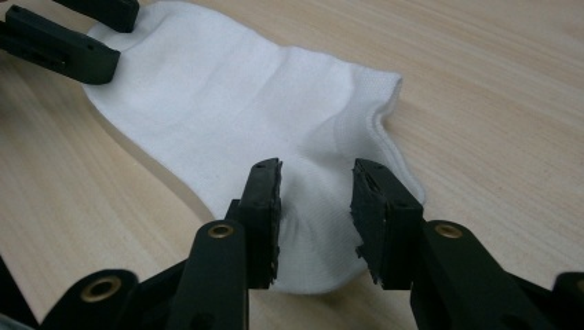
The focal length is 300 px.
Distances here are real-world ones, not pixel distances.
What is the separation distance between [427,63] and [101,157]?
16.2 cm

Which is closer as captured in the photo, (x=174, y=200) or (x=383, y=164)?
(x=383, y=164)

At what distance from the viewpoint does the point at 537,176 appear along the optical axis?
11.2 centimetres

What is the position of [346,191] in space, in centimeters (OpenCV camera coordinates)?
(1.8, 0.9, 9.8)

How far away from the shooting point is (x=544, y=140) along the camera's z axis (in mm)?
118

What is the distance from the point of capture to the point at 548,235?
0.103 meters

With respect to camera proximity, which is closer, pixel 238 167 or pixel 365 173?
pixel 365 173

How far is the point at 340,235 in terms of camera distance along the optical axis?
0.093 metres

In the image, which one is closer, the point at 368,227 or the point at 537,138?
the point at 368,227

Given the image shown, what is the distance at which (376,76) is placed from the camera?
112 mm

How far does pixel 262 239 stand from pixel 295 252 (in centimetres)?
2.7

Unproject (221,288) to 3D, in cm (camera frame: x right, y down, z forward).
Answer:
(-1.2, 2.1, 5.1)

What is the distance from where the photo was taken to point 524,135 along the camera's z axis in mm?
120

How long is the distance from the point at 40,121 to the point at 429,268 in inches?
7.58

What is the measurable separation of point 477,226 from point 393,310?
43 mm

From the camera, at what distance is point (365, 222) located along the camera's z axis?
81 mm

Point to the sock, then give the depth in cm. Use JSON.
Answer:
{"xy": [227, 90], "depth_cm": 13.6}

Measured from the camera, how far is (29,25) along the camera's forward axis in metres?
0.123
